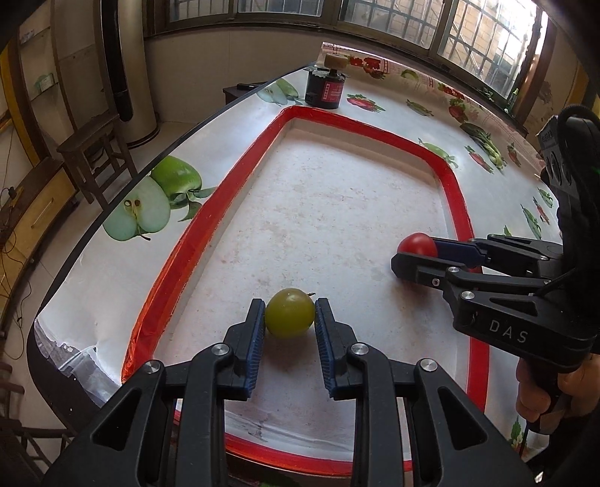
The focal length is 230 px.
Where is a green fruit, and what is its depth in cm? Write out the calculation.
Location: (290, 313)
Edges: (289, 287), (289, 337)
Size in the image = 337 - 287 = 50 px
Physical size: about 2.6 cm
Distance from the camera = focal length * physical size / size in the image = 230 * 2.6 / 50 = 12.0 cm
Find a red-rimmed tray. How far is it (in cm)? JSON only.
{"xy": [240, 180], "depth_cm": 16.8}
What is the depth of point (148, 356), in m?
0.095
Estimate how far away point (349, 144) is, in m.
0.251
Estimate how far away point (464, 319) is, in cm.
7.4
